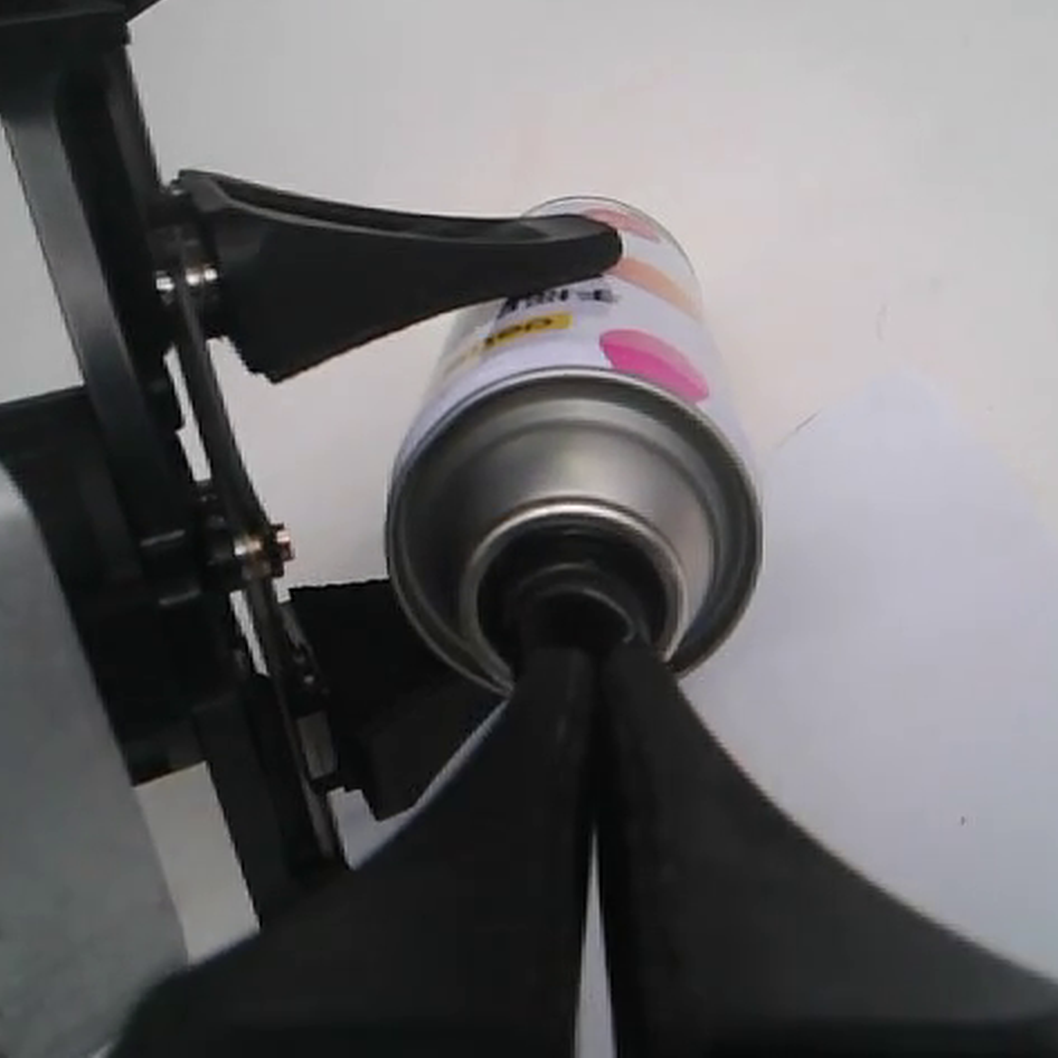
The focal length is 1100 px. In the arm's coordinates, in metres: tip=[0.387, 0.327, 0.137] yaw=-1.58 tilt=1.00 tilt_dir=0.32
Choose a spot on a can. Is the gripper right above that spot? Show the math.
Can: pixel (573, 419)
Going straight down, the gripper lands at: (900, 989)
Error right in the picture ≈ -0.005 m
Error up in the picture ≈ 0.054 m
Picture right, in the arm's axes = (cos(yaw), sin(yaw)) = (cos(-1.58), sin(-1.58)) = (-0.009, -1.000)
Picture up, in the arm's axes = (-sin(yaw), cos(yaw)) = (1.000, -0.009)
Move = error right × picture right + error up × picture up = -0.005 × (-0.009, -1.000) + 0.054 × (1.000, -0.009) = (0.054, 0.005) m
New position = tip + move = (0.387, 0.327) + (0.054, 0.005) = (0.441, 0.332) m
Distance to move = √(0.054² + 0.005²) = 0.054 m
Lined up (within 0.02 m)? 0.054 ≥ 0.02, so no
